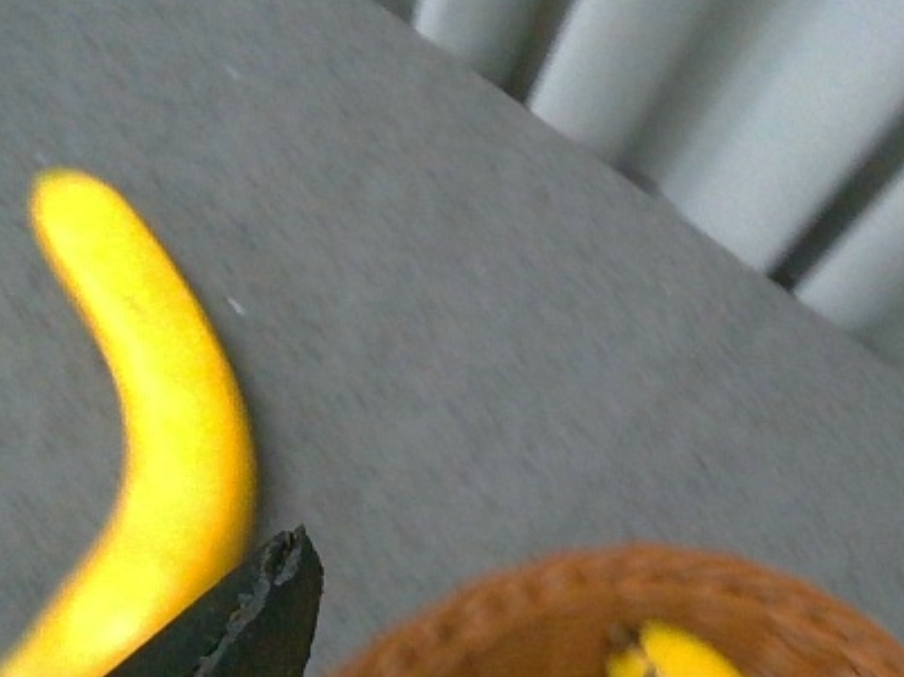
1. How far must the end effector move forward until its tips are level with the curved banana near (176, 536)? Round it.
12 cm
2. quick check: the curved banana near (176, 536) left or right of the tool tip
left
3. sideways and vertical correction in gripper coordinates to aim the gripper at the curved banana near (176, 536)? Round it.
12 cm to the left; 10 cm down
